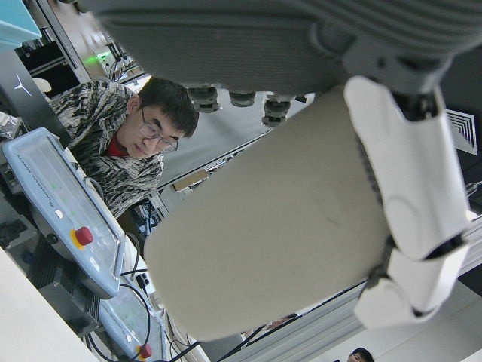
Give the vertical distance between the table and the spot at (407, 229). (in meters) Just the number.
0.297

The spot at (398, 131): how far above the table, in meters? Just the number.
0.300

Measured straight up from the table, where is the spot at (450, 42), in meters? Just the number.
0.309

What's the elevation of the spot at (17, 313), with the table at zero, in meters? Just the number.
0.000

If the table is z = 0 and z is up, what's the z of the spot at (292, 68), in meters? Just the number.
0.291

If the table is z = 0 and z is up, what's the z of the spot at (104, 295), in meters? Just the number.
0.000

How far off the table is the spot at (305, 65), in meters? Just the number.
0.294

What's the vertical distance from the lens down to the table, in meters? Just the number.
0.264

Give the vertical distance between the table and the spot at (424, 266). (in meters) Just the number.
0.297

